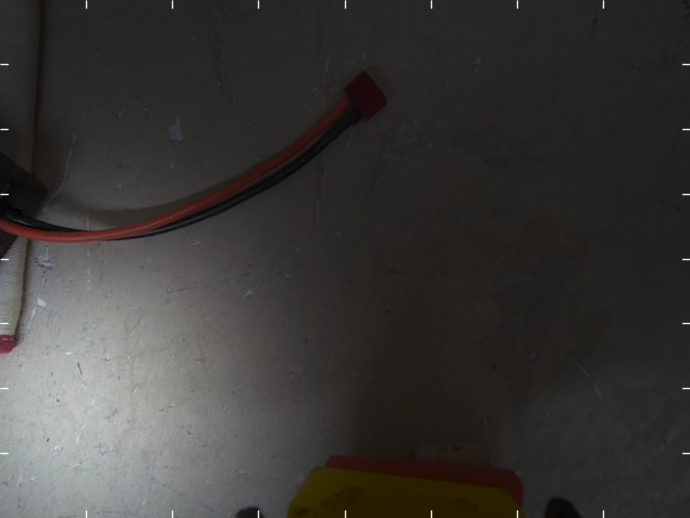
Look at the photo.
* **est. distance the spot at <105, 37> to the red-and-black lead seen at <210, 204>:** 8 centimeters.
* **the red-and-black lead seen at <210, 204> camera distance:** 17 centimeters.
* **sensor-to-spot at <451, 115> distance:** 17 centimeters.
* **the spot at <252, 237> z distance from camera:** 17 centimeters.
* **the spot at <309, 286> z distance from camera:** 17 centimeters.
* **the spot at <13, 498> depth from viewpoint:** 17 centimeters.
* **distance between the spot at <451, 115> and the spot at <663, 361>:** 12 centimeters.
